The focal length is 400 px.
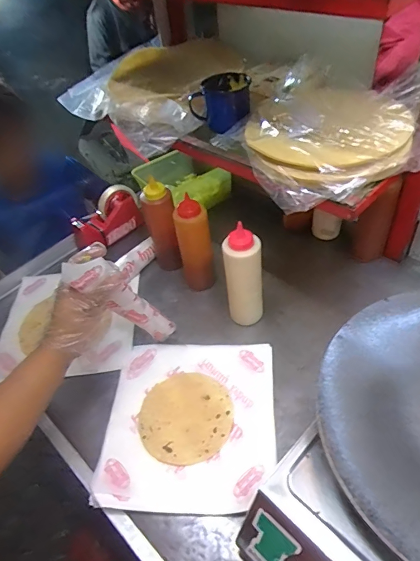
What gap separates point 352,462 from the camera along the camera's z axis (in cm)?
40.3

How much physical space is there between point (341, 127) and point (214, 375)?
0.41m

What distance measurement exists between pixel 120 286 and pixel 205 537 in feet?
1.14

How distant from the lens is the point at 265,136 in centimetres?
52.3

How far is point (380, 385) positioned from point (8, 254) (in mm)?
1087

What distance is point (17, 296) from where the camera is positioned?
848 millimetres

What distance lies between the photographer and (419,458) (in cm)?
41.0

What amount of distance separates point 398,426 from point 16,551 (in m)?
1.61

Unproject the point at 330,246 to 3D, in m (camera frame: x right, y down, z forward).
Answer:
(0.264, -0.075, 0.879)

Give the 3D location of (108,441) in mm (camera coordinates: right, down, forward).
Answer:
(-152, 242, 601)

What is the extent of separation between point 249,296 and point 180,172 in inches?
20.92

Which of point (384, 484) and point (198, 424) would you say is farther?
point (198, 424)

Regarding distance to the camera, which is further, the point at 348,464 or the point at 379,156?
the point at 379,156

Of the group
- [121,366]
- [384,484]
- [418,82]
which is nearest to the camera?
[384,484]

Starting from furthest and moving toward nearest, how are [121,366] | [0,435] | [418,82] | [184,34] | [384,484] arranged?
[184,34], [121,366], [418,82], [0,435], [384,484]

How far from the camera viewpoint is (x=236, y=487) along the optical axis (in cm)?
54.0

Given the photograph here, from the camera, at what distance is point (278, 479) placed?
0.44 meters

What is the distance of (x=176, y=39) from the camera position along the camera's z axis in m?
0.85

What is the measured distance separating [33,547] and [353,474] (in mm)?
1546

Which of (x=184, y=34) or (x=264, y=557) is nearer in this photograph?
(x=264, y=557)

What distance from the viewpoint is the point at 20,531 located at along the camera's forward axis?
1.51 m

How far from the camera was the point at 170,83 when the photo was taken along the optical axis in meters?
0.76

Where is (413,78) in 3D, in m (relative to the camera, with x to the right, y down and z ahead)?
(0.282, -0.280, 0.556)
